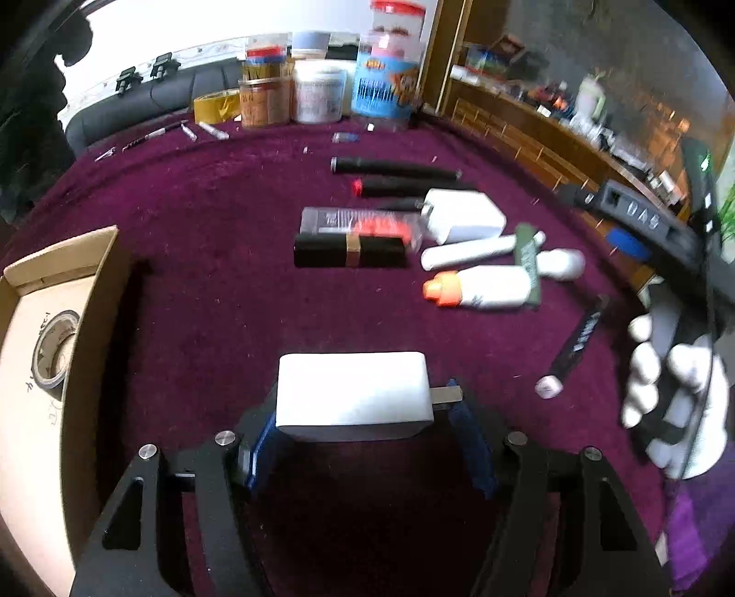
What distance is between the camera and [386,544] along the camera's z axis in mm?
93

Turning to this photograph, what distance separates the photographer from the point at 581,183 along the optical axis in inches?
24.91

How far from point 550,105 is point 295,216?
1055mm

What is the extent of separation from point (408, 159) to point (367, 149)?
5.4 cm

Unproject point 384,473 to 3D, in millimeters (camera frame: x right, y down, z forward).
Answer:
(7, 76, 115)

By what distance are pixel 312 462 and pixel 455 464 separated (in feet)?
0.229

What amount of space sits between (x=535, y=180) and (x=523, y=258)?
216 millimetres

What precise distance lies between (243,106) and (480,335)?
0.439 metres

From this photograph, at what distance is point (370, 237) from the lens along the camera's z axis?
18.6 cm

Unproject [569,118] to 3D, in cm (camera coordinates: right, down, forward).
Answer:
(67.4, -64.0, 58.9)

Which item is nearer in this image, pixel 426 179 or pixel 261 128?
pixel 426 179

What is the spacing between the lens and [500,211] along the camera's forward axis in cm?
27.7

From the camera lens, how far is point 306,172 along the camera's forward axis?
0.864 feet

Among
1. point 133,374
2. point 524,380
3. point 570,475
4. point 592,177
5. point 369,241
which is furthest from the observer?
point 592,177

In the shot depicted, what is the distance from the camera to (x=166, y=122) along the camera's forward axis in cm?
37.9

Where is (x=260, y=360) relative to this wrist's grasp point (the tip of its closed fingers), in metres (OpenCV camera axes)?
(-0.057, -0.008, 0.009)

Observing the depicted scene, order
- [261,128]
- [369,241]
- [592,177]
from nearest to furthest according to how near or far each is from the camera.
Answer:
[369,241] < [261,128] < [592,177]

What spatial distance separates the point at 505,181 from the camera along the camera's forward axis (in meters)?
0.335

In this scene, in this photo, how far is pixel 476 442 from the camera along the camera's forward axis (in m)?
0.076

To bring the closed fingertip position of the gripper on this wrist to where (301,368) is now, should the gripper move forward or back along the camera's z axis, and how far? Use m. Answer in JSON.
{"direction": "back", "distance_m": 0.040}

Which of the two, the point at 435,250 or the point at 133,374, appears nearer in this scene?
the point at 133,374

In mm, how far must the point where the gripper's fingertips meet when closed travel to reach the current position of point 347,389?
44

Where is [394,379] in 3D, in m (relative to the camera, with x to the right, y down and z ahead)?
(0.009, 0.023, 0.091)

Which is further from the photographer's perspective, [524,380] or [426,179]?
[426,179]

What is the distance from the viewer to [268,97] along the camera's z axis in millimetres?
304

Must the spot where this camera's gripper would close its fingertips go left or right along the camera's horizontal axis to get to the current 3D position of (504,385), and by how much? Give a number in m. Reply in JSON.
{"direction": "right", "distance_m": 0.082}
